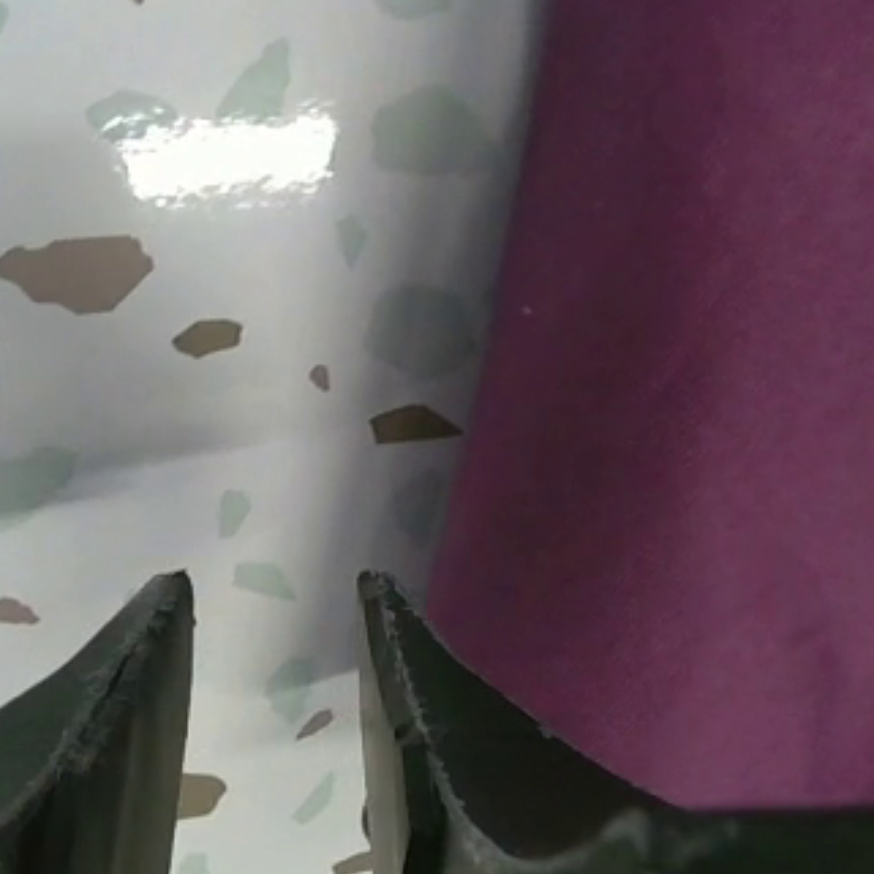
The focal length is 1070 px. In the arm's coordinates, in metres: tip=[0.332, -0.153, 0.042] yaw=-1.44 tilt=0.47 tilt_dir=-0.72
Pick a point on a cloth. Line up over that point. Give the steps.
Cloth: at (823, 472)
Where the gripper would land: (216, 473)
Error right in the image: about 0.071 m
Error up in the image: about 0.017 m
Image right, in the arm's axes = (cos(yaw), sin(yaw)) = (cos(-1.44), sin(-1.44)) = (0.130, -0.991)
Image up, in the arm's axes = (-sin(yaw), cos(yaw)) = (0.991, 0.130)
Move = error right * image right + error up * image up = 0.071 * (0.130, -0.991) + 0.017 * (0.991, 0.130) = (0.026, -0.068) m
Target = tip + move = (0.332, -0.153) + (0.026, -0.068) = (0.358, -0.221) m
Length of the move = sqrt(0.026^2 + (-0.068)^2) = 0.073 m
Lined up to begin with (within 0.02 m)? 0.073 >= 0.02, so no
